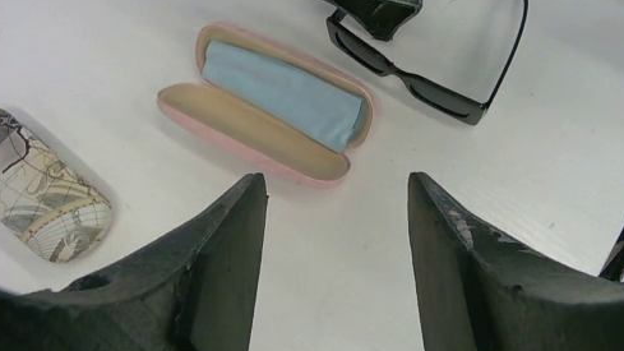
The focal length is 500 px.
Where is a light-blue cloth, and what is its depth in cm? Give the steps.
Position in the image: (306, 102)
Endpoints: (207, 54), (355, 128)
Size in the image = sqrt((355 - 207)^2 + (128 - 54)^2) = 165 px
Actual size ≈ 13.7 cm
Depth = focal length * actual size / size in the image = 500 * 13.7 / 165 = 41.5 cm
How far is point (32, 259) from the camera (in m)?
0.388
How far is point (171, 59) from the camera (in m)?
0.442
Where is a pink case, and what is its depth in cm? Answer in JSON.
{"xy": [208, 111], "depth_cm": 40.5}
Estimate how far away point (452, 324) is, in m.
0.088
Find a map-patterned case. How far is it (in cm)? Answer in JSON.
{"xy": [46, 204], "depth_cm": 36.5}
